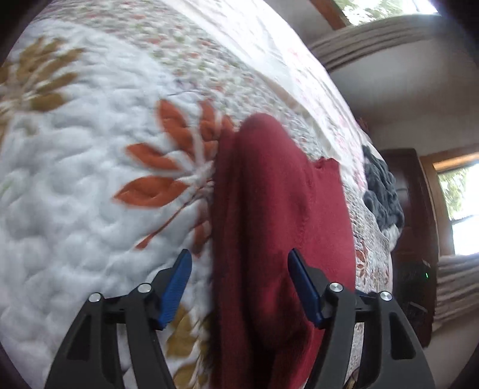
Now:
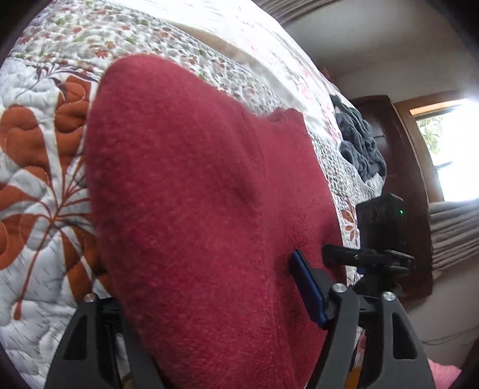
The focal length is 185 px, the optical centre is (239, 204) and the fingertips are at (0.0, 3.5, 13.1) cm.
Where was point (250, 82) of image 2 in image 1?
[303, 133]
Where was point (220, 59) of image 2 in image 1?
[284, 109]
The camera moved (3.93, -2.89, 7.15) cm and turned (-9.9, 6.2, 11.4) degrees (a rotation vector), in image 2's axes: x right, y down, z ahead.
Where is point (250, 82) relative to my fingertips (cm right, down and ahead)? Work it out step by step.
Match in image 1: (303, 133)
Lens distortion: too large to triangulate
Depth by eye ≈ 23.8 cm
Right of the camera ≈ 1.6 cm
Down from the camera ≈ -18.5 cm
Offset = (right, down, depth) − fingertips = (1.6, -18.5, 23.8) − (0.0, 3.5, 13.1) = (1.6, -22.0, 10.7) cm
Between the fingers? no
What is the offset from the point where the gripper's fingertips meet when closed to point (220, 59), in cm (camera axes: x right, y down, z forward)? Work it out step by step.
Match in image 1: (284, 109)
Lens distortion: too large to triangulate
Depth by eye ≈ 20.9 cm
Right of the camera ≈ -2.8 cm
Down from the camera ≈ -21.3 cm
Offset = (right, down, depth) − fingertips = (-2.8, -21.3, 20.9) − (0.0, 3.5, 13.1) = (-2.8, -24.8, 7.8) cm
Between the fingers? no
